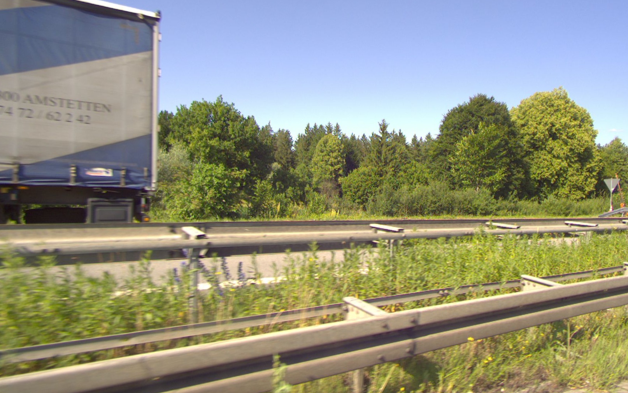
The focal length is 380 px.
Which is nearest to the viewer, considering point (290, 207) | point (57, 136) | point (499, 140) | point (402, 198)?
point (57, 136)

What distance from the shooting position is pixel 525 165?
67.4 metres

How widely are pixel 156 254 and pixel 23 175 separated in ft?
14.3

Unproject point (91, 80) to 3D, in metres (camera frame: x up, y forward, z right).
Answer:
(1.83, 6.53, -3.63)

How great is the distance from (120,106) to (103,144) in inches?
26.3

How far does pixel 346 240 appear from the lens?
4166 millimetres

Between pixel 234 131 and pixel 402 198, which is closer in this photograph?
pixel 234 131

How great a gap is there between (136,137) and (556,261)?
6.56 m

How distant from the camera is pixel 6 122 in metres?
6.03

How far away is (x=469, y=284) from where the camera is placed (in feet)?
10.7

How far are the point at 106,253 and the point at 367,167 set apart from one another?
6248 cm

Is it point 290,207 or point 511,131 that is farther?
point 511,131

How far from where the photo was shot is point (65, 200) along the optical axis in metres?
6.42

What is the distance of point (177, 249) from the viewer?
340cm

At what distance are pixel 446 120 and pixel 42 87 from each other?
6486cm

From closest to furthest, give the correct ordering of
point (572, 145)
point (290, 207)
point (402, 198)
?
point (290, 207)
point (402, 198)
point (572, 145)

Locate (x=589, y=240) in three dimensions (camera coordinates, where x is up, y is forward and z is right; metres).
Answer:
(-0.62, 5.36, 4.05)

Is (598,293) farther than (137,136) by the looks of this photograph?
No

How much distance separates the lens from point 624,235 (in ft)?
19.7

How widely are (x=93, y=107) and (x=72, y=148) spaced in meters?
0.72

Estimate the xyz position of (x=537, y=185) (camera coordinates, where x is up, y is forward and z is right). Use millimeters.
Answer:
(1994, 68878, 41632)

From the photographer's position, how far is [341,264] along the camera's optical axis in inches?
134

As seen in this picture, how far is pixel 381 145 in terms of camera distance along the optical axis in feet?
224
